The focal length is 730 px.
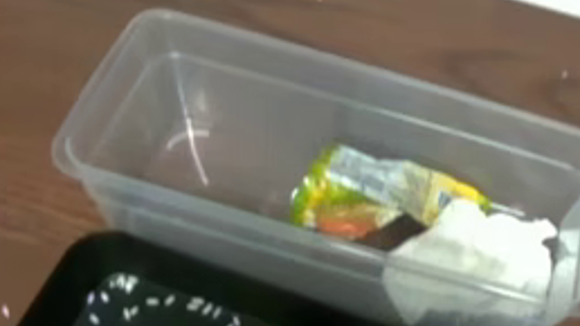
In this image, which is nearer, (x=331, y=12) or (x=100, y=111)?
(x=100, y=111)

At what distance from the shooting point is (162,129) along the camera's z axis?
54.9cm

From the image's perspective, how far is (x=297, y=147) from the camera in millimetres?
546

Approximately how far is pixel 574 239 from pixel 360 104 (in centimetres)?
16.9

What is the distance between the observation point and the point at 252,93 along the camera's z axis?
525 millimetres

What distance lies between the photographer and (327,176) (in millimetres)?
484

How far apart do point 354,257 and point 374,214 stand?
91mm

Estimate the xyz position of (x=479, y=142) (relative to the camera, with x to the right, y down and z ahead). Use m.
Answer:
(0.128, -0.014, 0.481)

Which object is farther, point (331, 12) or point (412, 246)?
point (331, 12)

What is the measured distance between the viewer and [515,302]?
386mm

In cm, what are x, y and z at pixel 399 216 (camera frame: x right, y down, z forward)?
(7.3, 3.6, 48.5)

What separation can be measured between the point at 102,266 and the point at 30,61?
7.81 inches

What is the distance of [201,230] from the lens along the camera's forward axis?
1.434 feet

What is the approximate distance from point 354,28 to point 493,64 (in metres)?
0.122

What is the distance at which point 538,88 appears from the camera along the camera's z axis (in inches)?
23.48

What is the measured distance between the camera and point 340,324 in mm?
447

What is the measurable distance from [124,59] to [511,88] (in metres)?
0.303

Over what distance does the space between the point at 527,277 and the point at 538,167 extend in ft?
0.248

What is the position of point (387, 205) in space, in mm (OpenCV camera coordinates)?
(66, 28, 484)

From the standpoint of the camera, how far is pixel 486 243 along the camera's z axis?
1.536 ft

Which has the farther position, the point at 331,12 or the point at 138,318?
the point at 331,12
